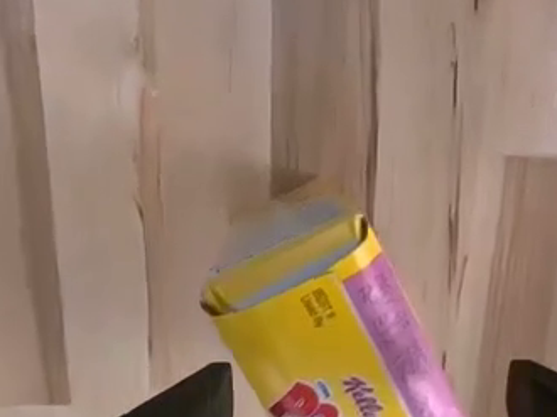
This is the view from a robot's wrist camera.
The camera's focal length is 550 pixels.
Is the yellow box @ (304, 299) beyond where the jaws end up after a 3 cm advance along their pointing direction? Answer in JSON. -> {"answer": false}
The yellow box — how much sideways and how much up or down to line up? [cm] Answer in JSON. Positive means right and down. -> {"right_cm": -1.5, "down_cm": -1.2}
